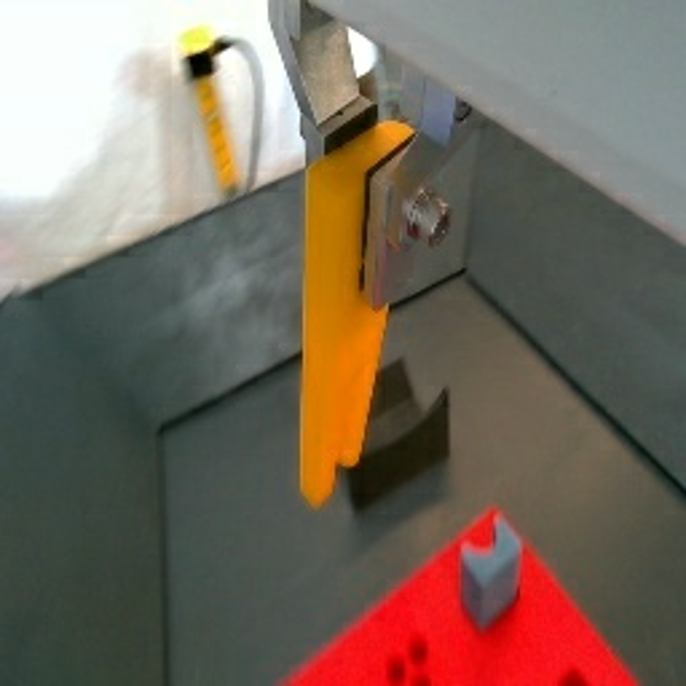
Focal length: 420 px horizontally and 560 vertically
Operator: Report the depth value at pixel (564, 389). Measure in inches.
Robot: Depth: 19.7 inches.
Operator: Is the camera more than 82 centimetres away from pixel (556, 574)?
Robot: no
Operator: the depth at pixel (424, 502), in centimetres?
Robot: It's roughly 44.6 centimetres from the lens.
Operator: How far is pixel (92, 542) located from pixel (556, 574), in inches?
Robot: Around 17.5 inches, point to point.
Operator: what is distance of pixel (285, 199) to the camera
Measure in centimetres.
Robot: The depth is 65.4 centimetres.
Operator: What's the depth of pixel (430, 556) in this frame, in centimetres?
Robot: About 41.0 centimetres.
